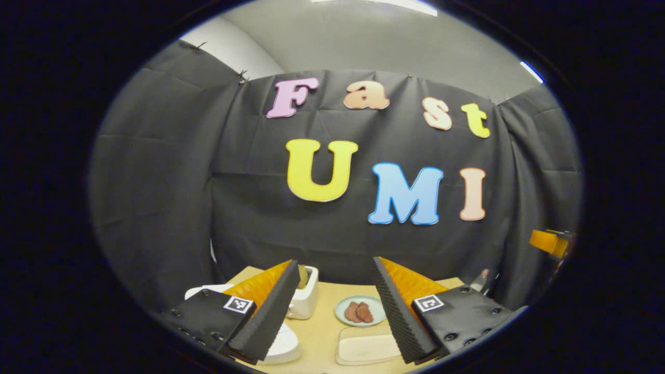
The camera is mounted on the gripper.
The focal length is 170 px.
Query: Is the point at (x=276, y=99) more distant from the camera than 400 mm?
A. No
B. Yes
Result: B
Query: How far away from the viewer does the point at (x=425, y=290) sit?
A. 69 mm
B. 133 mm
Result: A
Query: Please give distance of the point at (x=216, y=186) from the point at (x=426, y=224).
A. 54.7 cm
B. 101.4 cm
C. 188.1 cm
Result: B
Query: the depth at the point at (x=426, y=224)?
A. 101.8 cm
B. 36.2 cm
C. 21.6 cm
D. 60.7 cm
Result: D
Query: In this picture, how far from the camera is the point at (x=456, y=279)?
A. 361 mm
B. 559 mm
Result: B
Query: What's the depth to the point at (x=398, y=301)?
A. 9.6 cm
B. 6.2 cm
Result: B
